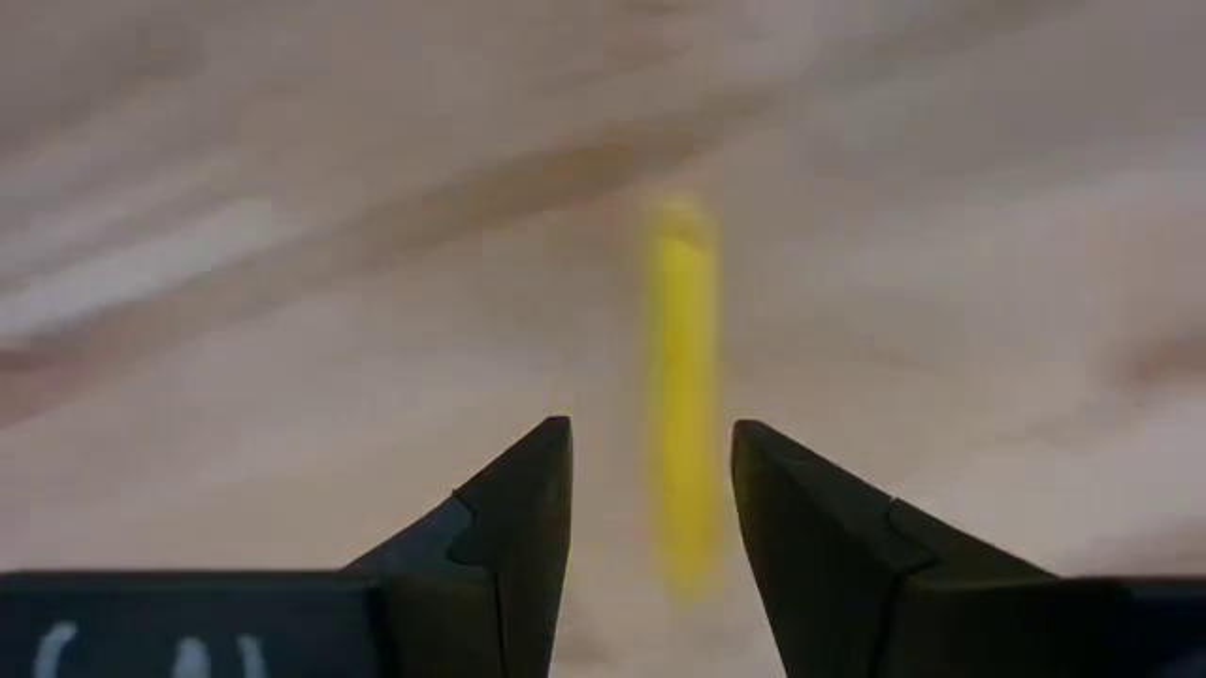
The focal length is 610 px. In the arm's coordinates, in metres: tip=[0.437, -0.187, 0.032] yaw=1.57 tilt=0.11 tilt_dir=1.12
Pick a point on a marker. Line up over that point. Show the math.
Marker: pixel (683, 377)
Where the gripper would land: (647, 400)
Gap right in the picture ≈ 0.007 m
Gap up in the picture ≈ 0.006 m
Picture right, in the arm's axes = (cos(yaw), sin(yaw)) = (cos(1.57), sin(1.57)) = (0.001, 1.000)
Picture up, in the arm's axes = (-sin(yaw), cos(yaw)) = (-1.000, 0.001)
Move = gap right × picture right + gap up × picture up = 0.007 × (0.001, 1.000) + 0.006 × (-1.000, 0.001) = (-0.006, 0.007) m
Target = tip + move = (0.437, -0.187) + (-0.006, 0.007) = (0.431, -0.180) m
Length of the move = √((-0.006)² + 0.007²) = 0.009 m
Lined up before moving (within 0.02 m)? 0.009 < 0.02, so yes
